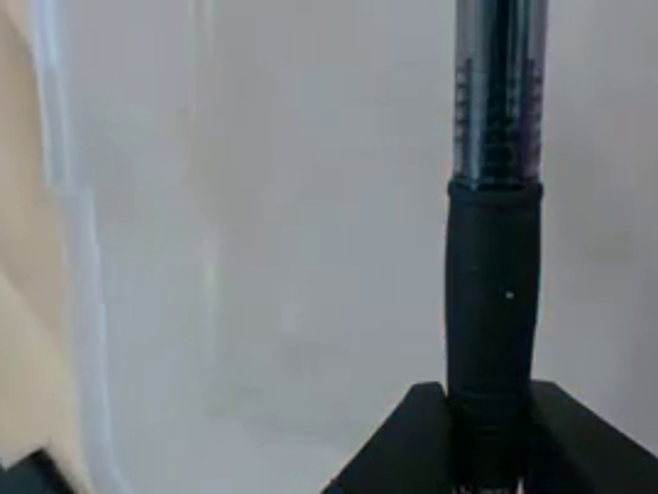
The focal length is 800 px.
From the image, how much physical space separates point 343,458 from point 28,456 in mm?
97

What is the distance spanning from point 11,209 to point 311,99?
0.09 meters

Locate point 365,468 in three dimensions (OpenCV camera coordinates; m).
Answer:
(0.004, 0.022, 0.077)

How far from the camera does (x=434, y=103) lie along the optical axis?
15.1 centimetres

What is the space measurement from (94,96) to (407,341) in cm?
9.0

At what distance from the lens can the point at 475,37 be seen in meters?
0.08

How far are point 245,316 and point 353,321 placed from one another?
2.8cm

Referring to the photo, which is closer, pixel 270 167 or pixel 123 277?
pixel 270 167

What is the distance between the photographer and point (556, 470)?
8.0cm

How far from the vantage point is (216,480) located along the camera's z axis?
0.663 ft

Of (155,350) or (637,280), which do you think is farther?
(155,350)

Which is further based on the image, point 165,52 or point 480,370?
point 165,52

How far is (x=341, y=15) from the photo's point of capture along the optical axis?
0.15 metres

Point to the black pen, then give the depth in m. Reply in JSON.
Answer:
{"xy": [497, 152], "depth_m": 0.084}

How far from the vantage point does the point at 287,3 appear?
0.521 feet

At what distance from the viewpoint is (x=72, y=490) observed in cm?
22.5

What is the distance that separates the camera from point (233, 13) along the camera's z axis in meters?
0.17

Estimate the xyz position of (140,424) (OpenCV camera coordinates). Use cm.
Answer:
(-4.8, 4.6, 20.8)
